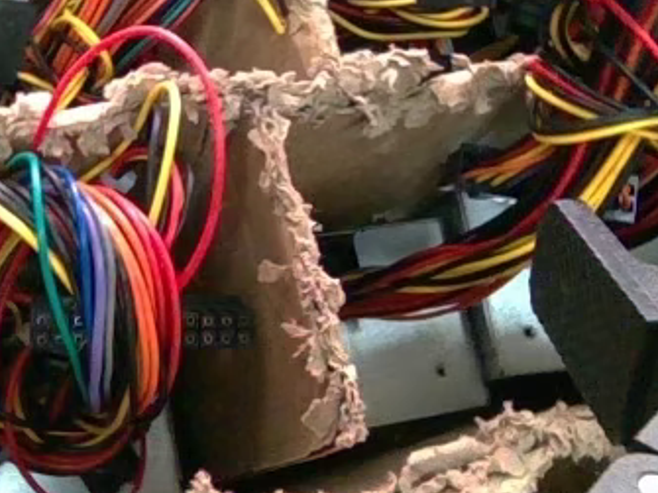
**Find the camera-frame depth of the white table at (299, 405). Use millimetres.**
can't see any white table

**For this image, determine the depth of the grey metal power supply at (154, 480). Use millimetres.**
approximately 243 millimetres

